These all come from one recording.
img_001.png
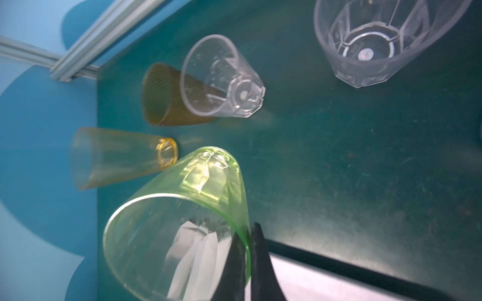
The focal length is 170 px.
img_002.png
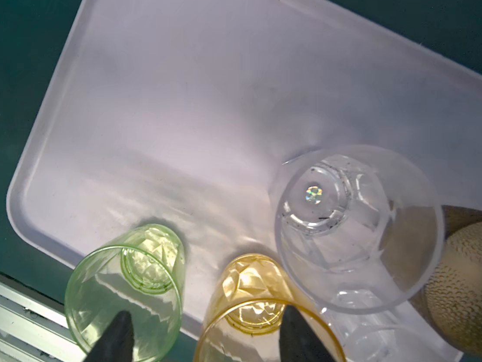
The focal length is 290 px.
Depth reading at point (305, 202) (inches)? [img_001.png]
Roughly 8.5 inches from the viewpoint.
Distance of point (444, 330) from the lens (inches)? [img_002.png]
Point (444, 330) sits about 7.3 inches away.
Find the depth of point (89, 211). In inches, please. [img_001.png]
Somewhere near 20.6 inches.
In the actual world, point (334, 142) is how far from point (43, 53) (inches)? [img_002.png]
Roughly 10.1 inches in a straight line.
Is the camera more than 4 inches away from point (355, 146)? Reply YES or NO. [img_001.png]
YES.
